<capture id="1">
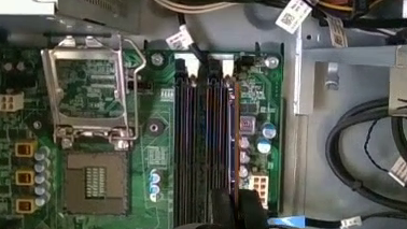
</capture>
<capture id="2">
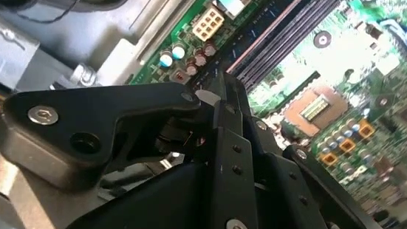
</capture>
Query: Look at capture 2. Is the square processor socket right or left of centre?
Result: right
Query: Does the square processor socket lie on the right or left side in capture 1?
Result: left
